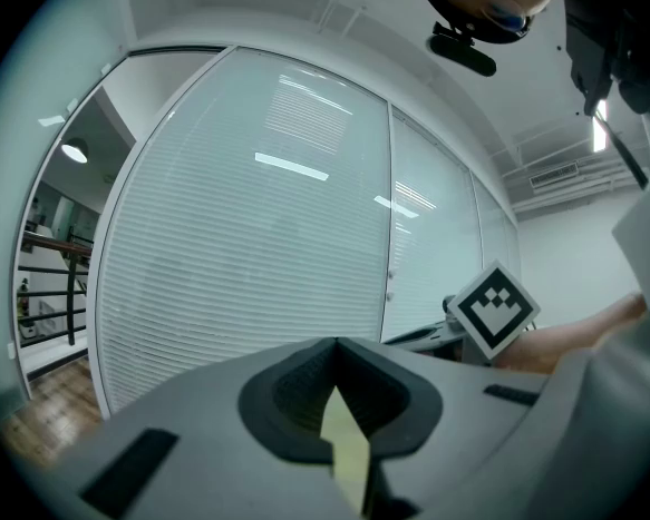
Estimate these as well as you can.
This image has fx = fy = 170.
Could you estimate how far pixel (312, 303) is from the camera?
50.2 cm
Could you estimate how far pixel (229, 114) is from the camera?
44.8 cm
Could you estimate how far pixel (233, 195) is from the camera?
44.9 cm
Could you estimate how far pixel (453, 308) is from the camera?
11.4 cm
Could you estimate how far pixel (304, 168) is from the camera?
52.8 cm
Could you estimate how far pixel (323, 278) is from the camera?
52.0 cm
